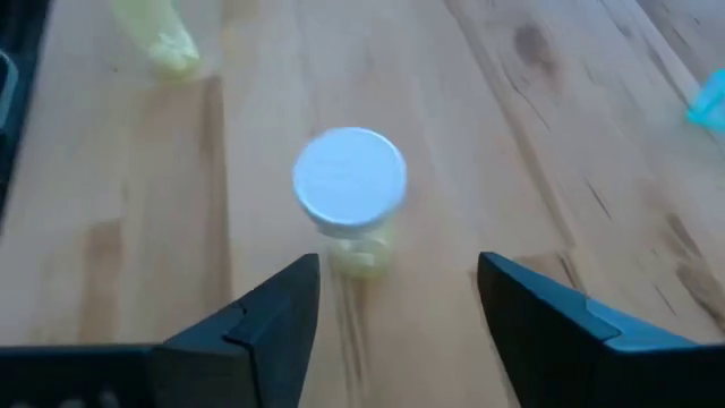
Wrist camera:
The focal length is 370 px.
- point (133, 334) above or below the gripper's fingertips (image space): below
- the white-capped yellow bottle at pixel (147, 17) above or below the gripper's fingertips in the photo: above
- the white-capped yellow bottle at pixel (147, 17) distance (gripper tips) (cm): 15.6
